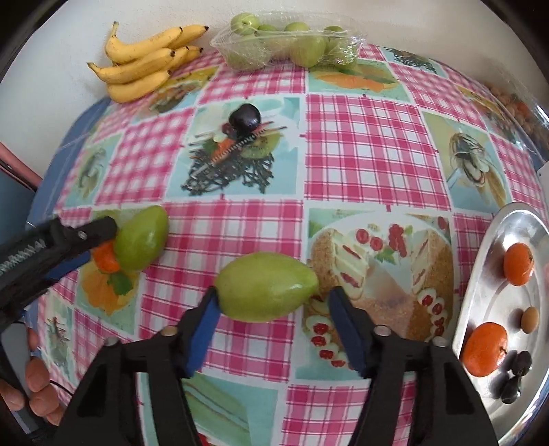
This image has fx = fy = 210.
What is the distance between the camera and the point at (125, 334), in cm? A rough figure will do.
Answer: 14cm from the camera.
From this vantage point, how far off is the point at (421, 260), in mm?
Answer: Depth: 121mm.
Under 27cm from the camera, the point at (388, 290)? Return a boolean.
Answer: true
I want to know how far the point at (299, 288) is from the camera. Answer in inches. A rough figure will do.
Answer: 4in from the camera.
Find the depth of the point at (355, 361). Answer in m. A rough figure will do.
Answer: It's about 0.07m away.
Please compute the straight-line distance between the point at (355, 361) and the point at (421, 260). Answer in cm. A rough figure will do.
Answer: They're about 9cm apart.
